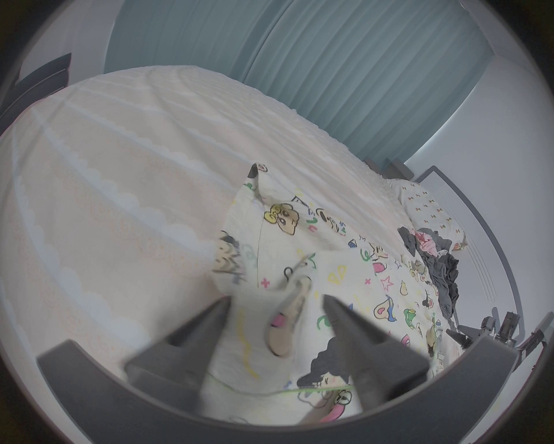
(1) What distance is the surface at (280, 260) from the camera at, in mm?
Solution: 133
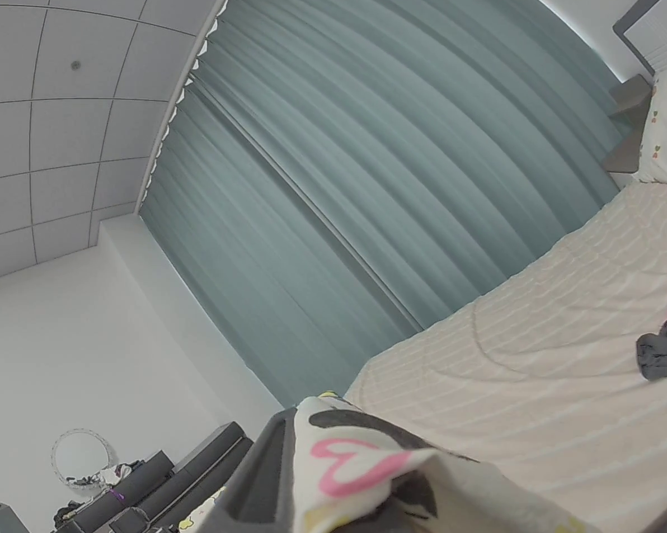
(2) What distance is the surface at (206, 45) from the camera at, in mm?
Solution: 1769
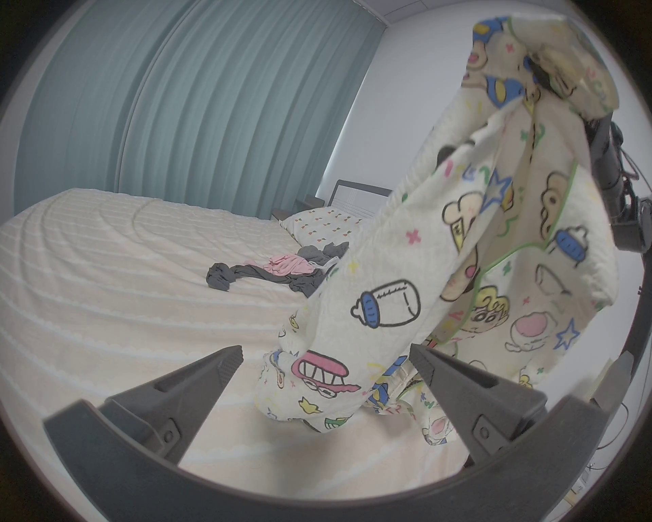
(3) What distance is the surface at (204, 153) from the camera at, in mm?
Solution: 1027
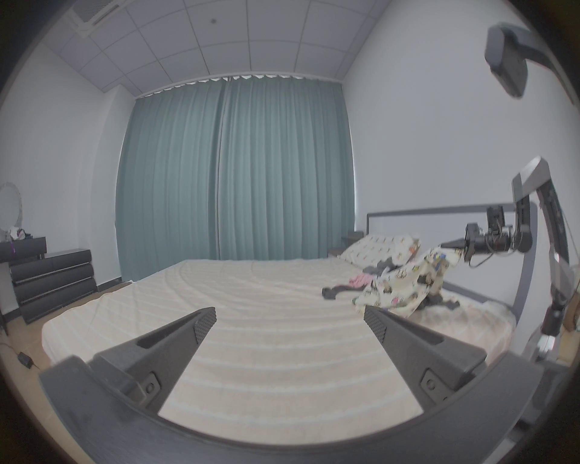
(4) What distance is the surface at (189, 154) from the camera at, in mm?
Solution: 1617
